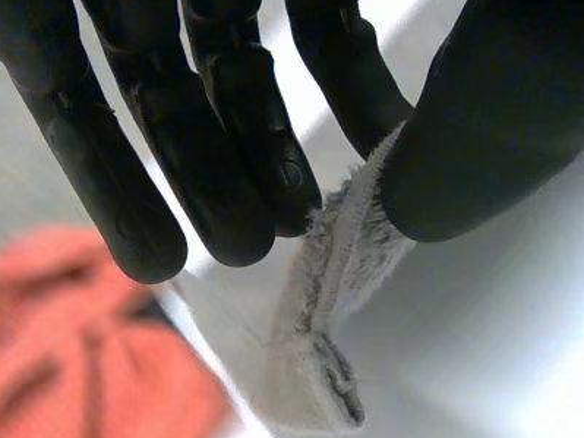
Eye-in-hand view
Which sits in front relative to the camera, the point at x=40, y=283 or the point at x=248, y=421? The point at x=248, y=421
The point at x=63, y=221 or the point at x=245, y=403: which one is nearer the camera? The point at x=245, y=403
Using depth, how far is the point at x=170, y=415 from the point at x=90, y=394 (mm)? 58 millimeters
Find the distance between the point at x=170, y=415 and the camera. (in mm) 342 millimeters
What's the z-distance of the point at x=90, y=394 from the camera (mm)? 360 millimeters
